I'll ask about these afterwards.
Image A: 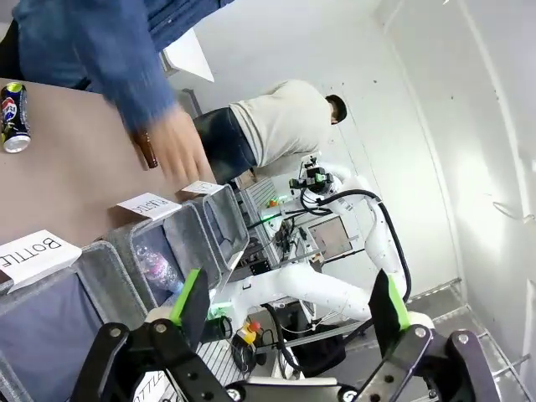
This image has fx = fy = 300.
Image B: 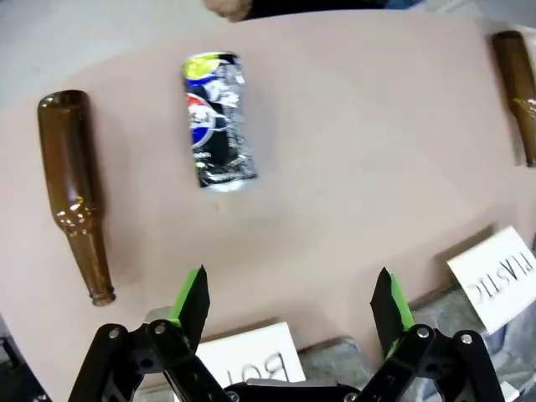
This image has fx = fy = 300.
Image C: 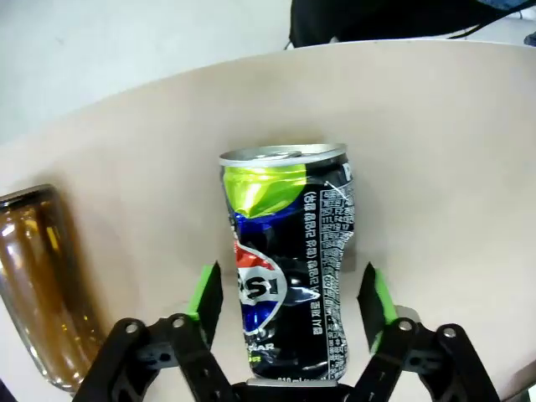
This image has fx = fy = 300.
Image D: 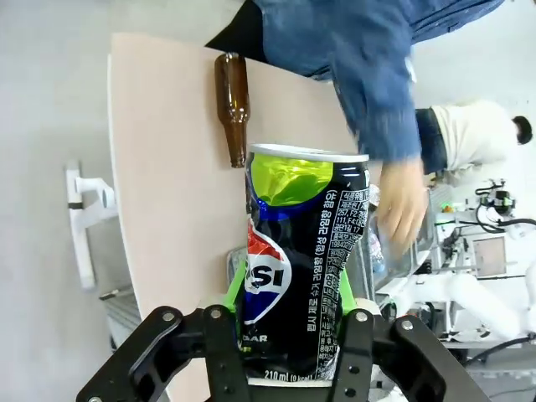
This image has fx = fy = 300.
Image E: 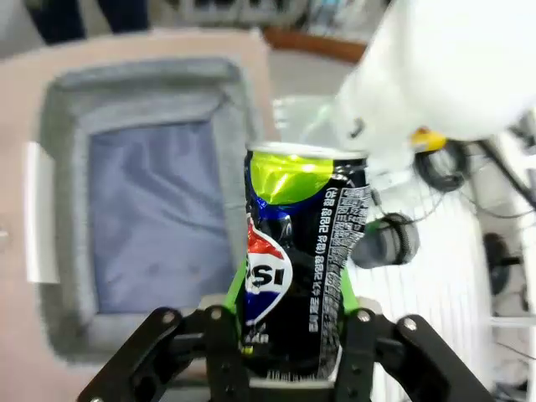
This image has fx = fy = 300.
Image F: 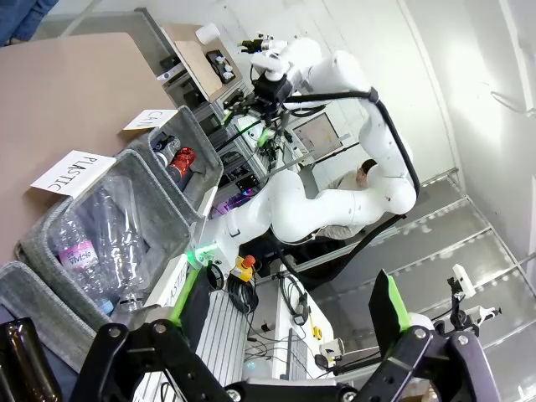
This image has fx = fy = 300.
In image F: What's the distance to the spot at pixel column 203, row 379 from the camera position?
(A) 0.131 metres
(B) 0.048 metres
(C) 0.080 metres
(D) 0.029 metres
C
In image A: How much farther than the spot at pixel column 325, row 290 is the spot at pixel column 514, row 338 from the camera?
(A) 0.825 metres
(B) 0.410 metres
A
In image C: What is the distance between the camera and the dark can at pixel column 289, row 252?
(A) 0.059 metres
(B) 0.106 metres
B
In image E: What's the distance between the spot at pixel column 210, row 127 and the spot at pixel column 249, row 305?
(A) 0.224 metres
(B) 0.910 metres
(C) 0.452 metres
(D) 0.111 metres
A
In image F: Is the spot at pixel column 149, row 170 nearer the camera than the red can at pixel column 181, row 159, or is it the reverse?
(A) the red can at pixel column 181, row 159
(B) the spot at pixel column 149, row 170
B
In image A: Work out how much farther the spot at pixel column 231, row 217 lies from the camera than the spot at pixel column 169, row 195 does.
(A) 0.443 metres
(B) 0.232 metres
B
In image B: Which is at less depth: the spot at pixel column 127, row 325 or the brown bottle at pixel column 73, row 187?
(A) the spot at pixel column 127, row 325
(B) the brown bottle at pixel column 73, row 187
B
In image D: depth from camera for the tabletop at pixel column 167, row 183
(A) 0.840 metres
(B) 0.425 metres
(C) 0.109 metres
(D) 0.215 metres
B
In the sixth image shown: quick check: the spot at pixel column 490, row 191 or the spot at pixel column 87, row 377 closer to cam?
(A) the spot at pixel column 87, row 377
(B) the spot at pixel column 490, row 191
A
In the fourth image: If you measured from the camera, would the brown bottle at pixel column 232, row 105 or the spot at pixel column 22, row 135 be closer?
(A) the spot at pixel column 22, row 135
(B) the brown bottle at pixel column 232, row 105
B
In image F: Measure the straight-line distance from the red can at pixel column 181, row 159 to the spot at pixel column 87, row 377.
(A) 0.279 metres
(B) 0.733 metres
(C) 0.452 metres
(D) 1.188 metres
B
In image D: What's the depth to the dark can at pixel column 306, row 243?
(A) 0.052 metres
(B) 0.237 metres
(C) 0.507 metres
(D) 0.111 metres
D
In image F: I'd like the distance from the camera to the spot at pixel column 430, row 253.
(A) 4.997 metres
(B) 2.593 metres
B
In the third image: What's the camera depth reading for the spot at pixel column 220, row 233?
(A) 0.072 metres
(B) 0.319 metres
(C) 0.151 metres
C
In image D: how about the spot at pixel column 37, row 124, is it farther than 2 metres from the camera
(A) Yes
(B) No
B
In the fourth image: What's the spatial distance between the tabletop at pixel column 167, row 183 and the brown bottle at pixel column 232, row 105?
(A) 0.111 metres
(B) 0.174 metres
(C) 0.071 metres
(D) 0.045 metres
B
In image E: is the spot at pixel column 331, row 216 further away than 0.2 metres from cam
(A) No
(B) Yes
A
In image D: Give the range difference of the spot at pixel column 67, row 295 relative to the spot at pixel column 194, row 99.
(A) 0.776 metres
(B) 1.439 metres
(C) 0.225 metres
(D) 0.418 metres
D
